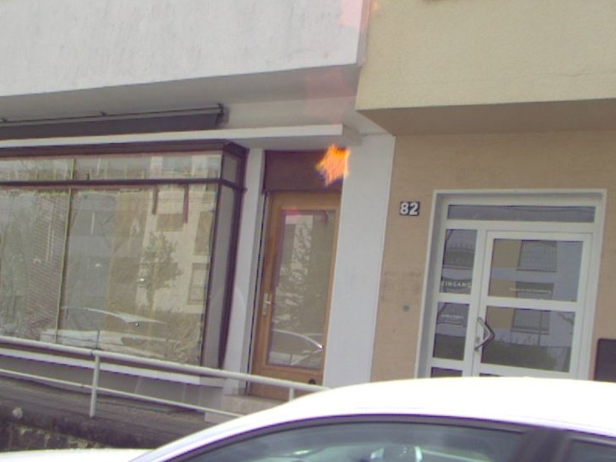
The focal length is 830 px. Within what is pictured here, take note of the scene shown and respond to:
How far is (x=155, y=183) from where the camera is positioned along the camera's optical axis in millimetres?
9612

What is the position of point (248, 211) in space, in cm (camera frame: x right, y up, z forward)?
(-69, 21, 953)

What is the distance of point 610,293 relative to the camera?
763 centimetres

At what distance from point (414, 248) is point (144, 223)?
3.25 meters

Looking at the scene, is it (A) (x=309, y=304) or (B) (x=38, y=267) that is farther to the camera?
(B) (x=38, y=267)

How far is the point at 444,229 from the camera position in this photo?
863 centimetres

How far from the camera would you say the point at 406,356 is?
8.40 m

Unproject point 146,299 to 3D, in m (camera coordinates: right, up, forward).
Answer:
(-1.90, -0.76, 9.54)

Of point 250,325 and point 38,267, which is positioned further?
point 38,267

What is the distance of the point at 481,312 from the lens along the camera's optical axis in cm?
837

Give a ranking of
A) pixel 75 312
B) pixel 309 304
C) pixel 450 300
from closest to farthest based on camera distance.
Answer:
pixel 450 300 → pixel 309 304 → pixel 75 312

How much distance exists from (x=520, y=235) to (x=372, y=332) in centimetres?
172

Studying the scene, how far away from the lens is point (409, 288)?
8.51m

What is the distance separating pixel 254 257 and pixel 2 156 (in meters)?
3.98

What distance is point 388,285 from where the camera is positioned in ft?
28.2

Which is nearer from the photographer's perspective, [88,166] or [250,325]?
[250,325]

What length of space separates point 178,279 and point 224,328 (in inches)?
29.8

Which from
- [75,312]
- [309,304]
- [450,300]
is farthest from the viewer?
[75,312]

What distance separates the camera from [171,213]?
9569mm

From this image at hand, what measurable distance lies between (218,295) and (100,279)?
1524 mm

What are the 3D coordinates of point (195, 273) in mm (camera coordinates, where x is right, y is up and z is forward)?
(-1280, -455, 9282)

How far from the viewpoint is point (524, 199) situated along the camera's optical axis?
8325 mm

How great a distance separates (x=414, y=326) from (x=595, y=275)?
1746 millimetres
